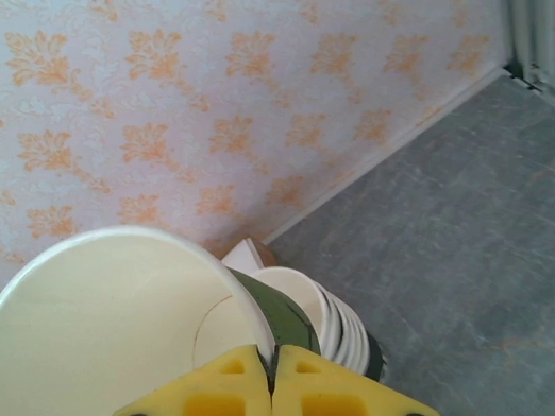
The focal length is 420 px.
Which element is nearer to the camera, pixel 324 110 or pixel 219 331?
pixel 219 331

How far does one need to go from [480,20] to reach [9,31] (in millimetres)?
485

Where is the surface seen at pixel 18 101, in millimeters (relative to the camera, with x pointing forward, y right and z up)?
(365, -230, 95)

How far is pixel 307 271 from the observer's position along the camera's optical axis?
0.528m

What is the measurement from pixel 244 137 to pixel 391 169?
0.196 metres

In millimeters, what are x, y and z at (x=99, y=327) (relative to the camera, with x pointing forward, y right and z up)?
(133, -58, -39)

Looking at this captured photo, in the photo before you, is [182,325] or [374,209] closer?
[182,325]

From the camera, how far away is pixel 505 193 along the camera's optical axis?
0.448m

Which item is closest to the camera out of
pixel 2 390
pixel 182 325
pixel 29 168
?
pixel 2 390

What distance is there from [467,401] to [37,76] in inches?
18.95

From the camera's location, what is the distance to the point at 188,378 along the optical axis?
7.5 cm

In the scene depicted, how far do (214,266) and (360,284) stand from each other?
16.33 inches

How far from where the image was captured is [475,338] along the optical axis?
0.398m

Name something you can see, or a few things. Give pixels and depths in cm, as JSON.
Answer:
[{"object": "takeout coffee cup", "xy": [100, 374], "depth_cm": 13.5}]

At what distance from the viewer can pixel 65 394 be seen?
126 mm

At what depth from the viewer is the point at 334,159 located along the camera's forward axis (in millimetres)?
556

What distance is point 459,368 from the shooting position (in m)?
0.393

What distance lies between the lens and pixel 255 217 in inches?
22.69
